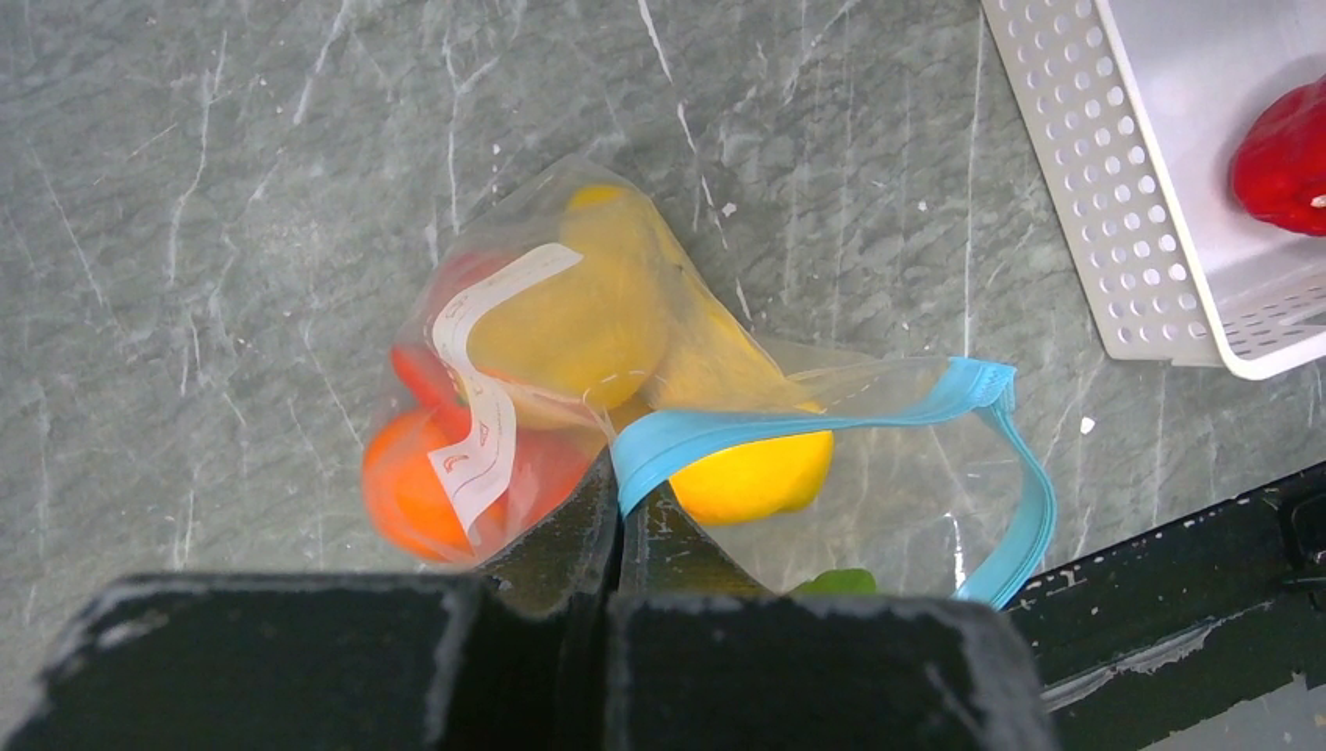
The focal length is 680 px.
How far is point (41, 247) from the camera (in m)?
0.332
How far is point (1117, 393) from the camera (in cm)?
39.3
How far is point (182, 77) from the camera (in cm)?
33.8
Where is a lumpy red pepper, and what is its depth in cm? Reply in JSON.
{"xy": [1278, 168], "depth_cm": 36.1}
